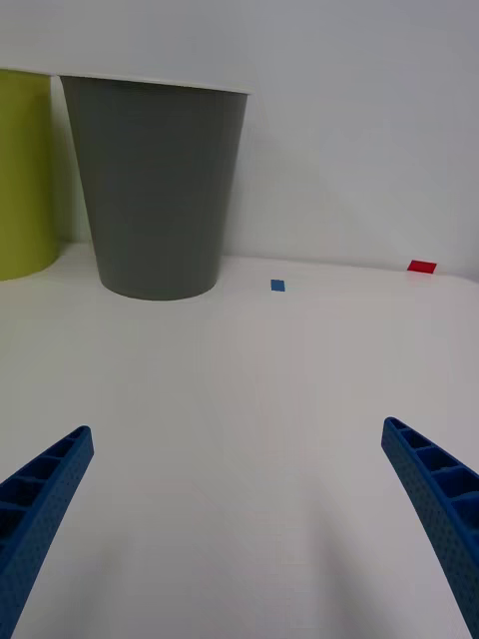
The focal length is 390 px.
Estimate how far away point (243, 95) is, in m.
0.402
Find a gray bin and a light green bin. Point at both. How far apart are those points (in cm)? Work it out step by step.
Gray bin: at (161, 191), depth ≈ 40.1 cm
Light green bin: at (22, 175), depth ≈ 44.2 cm
Offset in the image plane ≈ 17.0 cm
Depth offset = 44.2 - 40.1 = 4.1 cm
Straight-line distance = √(offset in the image plane² + depth offset²) = √(17.0² + 4.1²) = 17.5 cm
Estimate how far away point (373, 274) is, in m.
0.617
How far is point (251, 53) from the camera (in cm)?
50.3
